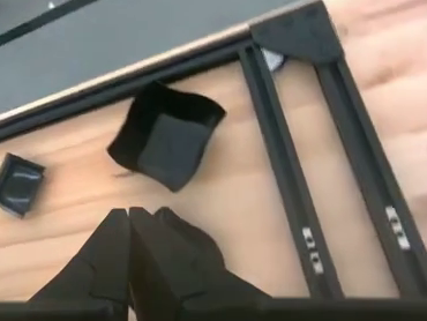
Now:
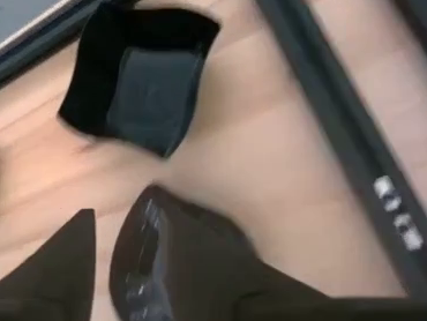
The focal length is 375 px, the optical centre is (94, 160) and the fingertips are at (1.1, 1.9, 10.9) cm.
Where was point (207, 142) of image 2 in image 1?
[203, 187]
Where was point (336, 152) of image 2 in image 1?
[284, 208]
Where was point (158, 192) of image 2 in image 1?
[166, 214]
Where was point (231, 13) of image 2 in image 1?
[234, 105]
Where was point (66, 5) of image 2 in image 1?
[127, 74]
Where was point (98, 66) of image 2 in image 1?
[138, 121]
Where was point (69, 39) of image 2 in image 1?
[122, 98]
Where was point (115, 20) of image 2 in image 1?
[158, 93]
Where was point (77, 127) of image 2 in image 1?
[116, 160]
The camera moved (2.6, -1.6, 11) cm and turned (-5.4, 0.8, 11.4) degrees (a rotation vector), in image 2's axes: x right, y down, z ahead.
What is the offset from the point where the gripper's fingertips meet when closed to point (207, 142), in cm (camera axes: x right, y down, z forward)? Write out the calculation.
In image 1: (203, 187)
Lens distortion: small
With the camera's turn undone = (203, 187) rotated by (5.4, -0.8, -11.4) degrees = (197, 130)
Disparity in y = 130 − 142 = -12 px
Pixels from centre = 130 − 160 = -30 px
Depth = (focal length × move down − pixels from centre × move ahead) / disparity = (375 × (-1.6) − (-30) × 11) / (-12) = (-600 − (-330)) / (-12) = -270 / (-12) = 22.5 cm
Right of the camera = (x − centre x) × depth / focal length = (207 − 94) × 22.5 / 375 = 6.8 cm
Down from the camera = (y − centre y) × depth / focal length = (142 − 160) × 22.5 / 375 = -1.1 cm
Offset = (right, down, depth) − fingertips = (6.8, -1.1, 22.5) − (1.1, 1.9, 10.9) = (5.7, -3.0, 11.6) cm
Between the fingers? no
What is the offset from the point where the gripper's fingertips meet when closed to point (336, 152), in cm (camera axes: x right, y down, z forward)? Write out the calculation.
In image 1: (284, 208)
Lens distortion: small
With the camera's turn undone = (284, 208) rotated by (5.4, -0.8, -11.4) degrees = (279, 135)
Disparity in x = 279 − 336 = -57 px
Pixels from centre = 279 − 94 = 185 px
Depth = (focal length × move right − pixels from centre × move ahead) / disparity = (375 × 2.6 − 185 × 11) / (-57) = (975 − 2035) / (-57) = -1060 / (-57) = 18.6 cm
Right of the camera ≈ 12.2 cm
Down from the camera ≈ -0.4 cm
Offset = (right, down, depth) − fingertips = (12.2, -0.4, 18.6) − (1.1, 1.9, 10.9) = (11.1, -2.3, 7.7) cm
Between the fingers? no
